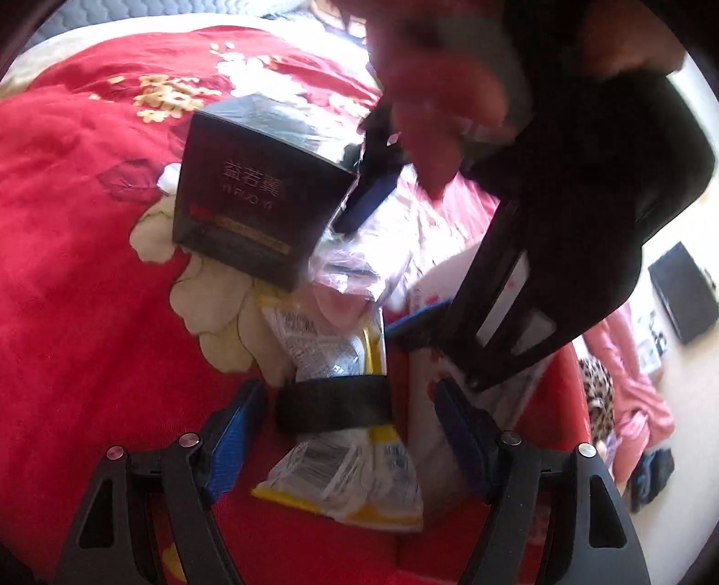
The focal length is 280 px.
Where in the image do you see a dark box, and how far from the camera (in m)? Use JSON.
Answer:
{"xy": [254, 192], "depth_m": 0.100}

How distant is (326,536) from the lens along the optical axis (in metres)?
0.08

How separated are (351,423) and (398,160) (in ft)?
0.41

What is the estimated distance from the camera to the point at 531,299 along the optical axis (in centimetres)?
7.7

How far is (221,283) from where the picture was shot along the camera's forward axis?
0.392 feet

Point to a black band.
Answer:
(335,404)

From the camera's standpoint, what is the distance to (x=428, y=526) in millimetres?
90

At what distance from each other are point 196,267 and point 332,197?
0.234 ft

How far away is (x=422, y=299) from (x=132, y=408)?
0.16m

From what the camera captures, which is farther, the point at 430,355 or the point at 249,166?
the point at 430,355

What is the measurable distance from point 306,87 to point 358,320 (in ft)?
1.26

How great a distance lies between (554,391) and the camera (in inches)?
3.32

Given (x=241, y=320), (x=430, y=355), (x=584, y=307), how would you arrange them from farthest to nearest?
(x=430, y=355), (x=241, y=320), (x=584, y=307)

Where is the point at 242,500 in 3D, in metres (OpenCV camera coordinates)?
(-0.040, 0.071, 0.071)

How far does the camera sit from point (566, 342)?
0.238 feet

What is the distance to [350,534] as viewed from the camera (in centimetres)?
8.3

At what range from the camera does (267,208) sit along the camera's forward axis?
105 millimetres

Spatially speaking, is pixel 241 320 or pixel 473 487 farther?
pixel 241 320

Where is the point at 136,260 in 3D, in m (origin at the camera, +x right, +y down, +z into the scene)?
(-0.100, -0.016, 0.096)
